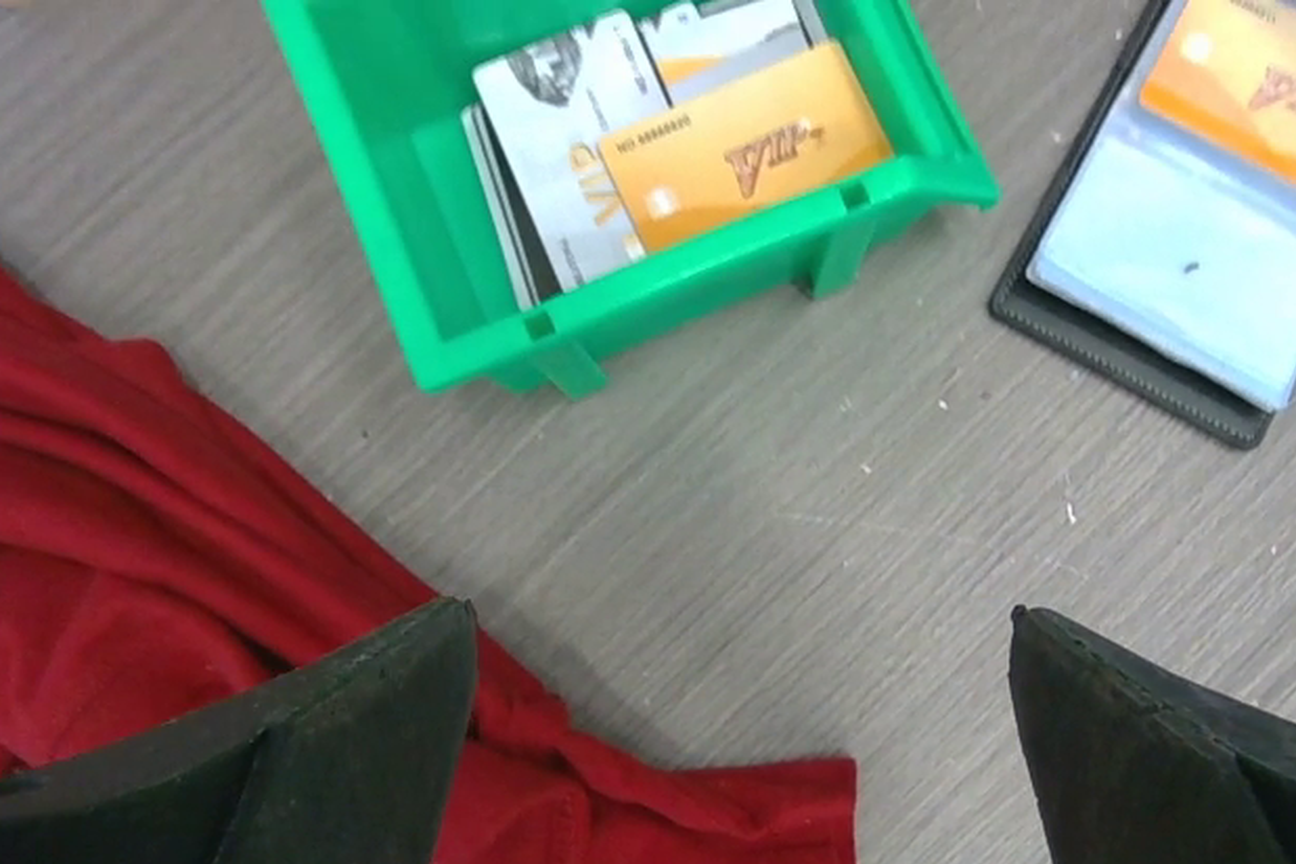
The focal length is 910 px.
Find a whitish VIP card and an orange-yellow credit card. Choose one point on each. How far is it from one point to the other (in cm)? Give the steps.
Whitish VIP card: pixel (568, 88), depth ≈ 28.7 cm
Orange-yellow credit card: pixel (777, 134), depth ≈ 28.8 cm
Gap across the image ≈ 6.8 cm
Depth gap = 28.8 - 28.7 = 0.1 cm
Straight-line distance = sqrt(gap across the image^2 + depth gap^2) = sqrt(6.8^2 + 0.1^2) = 6.8 cm
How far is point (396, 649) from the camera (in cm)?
11.7
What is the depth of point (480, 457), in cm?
30.9
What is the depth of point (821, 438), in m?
0.311
